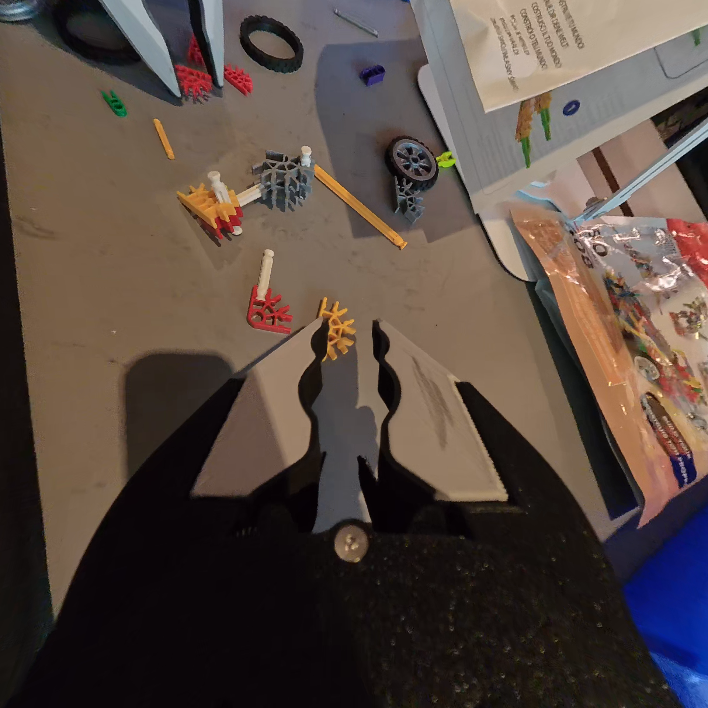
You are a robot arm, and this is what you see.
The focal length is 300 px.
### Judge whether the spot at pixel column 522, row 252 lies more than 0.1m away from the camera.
yes

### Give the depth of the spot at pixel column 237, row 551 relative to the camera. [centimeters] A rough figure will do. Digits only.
5

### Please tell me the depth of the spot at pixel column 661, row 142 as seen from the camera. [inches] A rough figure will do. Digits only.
16

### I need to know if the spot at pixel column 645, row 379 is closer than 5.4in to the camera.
no

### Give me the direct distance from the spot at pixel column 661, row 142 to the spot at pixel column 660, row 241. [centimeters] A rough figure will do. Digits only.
21

